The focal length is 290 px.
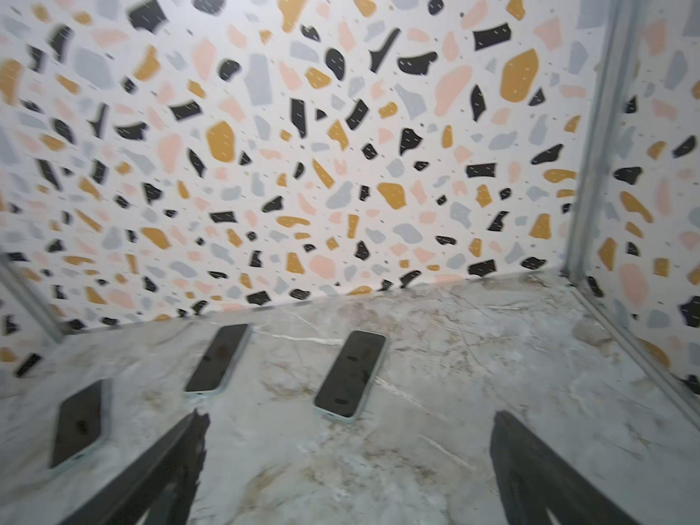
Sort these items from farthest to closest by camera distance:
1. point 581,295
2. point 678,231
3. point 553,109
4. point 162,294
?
point 162,294 → point 581,295 → point 553,109 → point 678,231

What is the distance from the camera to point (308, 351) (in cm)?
52.5

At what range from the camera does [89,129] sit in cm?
52.2

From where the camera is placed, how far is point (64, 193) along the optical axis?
581 mm

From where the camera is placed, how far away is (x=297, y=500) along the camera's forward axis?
0.341 metres

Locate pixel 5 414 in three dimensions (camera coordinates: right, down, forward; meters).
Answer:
(-0.635, 0.263, 0.540)

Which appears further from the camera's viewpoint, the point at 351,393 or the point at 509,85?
the point at 509,85

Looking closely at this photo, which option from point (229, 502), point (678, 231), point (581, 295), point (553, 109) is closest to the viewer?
point (229, 502)

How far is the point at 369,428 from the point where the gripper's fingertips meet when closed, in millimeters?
337

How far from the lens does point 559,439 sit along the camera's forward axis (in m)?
0.339

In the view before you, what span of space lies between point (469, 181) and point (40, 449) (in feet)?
2.696

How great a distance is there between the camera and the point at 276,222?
595 mm

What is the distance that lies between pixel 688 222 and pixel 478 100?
313mm

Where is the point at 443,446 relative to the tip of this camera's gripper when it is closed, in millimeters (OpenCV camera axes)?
(114, 158, 263)

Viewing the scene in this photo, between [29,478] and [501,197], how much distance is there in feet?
2.808

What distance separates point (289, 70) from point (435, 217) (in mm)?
348

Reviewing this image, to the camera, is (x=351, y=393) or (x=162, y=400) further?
(x=162, y=400)

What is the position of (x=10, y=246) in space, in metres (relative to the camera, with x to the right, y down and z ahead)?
(-0.747, -0.034, 0.643)

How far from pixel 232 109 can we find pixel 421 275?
466mm

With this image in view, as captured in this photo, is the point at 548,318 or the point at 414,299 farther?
the point at 414,299

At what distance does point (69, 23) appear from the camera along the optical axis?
0.448 m

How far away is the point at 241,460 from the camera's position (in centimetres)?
39.0

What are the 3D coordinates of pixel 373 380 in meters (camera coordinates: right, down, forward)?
(0.035, 0.168, 0.450)

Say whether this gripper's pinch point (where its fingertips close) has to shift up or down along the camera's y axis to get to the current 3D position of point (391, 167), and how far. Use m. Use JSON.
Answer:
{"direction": "up", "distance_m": 0.210}

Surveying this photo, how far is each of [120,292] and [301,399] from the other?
0.548 metres

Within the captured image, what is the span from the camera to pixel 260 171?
0.547 m

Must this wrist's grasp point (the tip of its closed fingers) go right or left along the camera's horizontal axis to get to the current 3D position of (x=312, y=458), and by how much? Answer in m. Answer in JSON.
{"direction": "left", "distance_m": 0.046}
